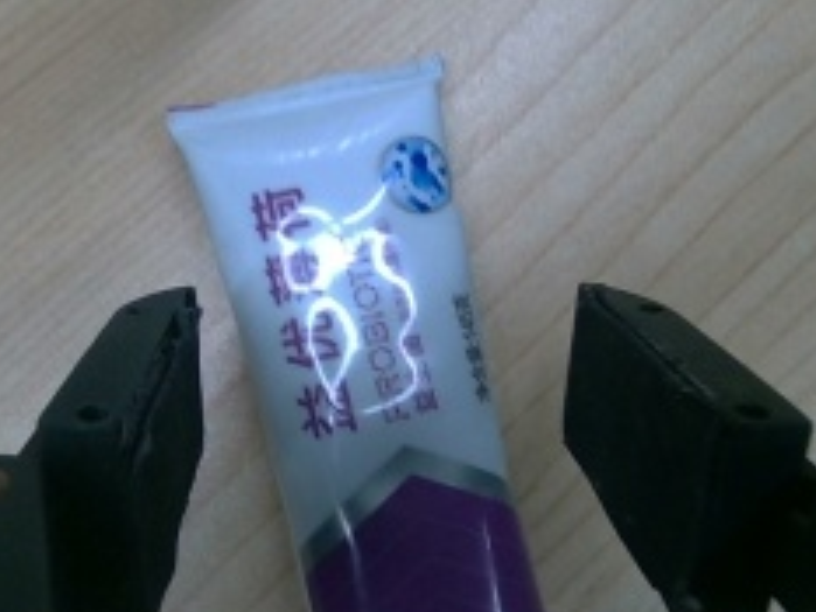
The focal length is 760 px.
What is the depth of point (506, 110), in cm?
13.1
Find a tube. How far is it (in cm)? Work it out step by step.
Pixel: (320, 169)
Endpoints: (272, 431), (489, 388)
Apparent size = √((489 - 272)² + (431 - 388)²) = 221 px
Real size ≈ 3.3 cm
Distance from the camera = focal length · real size / apparent size = 760 · 3.3 / 221 = 11.3 cm
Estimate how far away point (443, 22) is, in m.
0.133
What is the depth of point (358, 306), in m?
0.115
